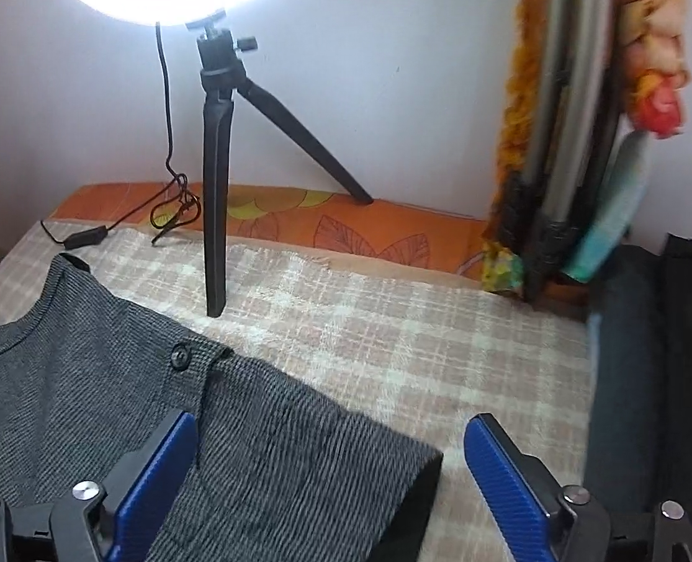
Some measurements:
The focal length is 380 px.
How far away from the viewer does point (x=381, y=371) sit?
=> 0.230 m
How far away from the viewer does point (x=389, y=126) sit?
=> 0.292 m
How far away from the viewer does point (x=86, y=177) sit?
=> 0.503 m
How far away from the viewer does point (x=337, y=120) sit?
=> 0.304 m
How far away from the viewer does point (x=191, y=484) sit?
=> 0.172 m
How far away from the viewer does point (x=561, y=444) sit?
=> 0.183 m
